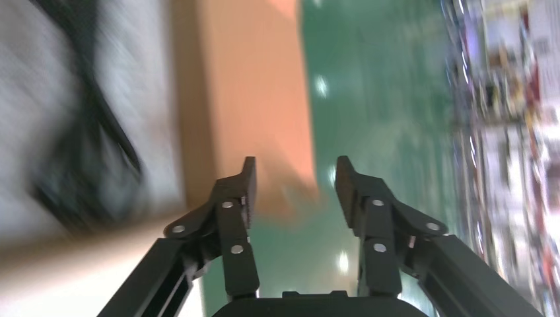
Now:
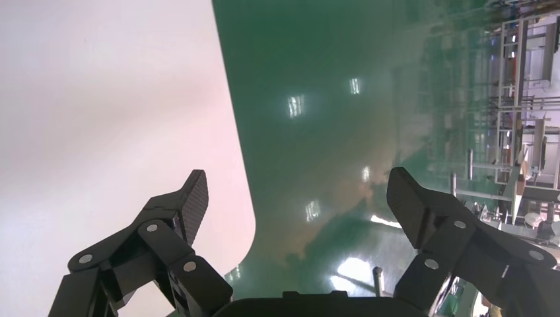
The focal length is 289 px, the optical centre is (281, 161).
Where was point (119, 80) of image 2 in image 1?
out of view
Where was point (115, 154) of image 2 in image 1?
out of view
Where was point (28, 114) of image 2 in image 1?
out of view
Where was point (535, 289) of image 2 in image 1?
on the gripper
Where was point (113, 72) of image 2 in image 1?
out of view
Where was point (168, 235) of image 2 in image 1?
on the gripper
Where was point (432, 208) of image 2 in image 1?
on the gripper
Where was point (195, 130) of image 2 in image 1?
out of view
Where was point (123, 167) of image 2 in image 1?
out of view
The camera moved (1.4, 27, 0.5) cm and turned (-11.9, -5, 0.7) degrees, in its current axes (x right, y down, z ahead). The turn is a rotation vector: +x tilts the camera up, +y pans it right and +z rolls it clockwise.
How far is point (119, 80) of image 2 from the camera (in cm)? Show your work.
Same point in image 1: out of view, so can't triangulate
Depth by eye ≈ 25.2 cm
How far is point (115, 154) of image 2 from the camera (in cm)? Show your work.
Same point in image 1: out of view, so can't triangulate
Depth by eye ≈ 25.5 cm
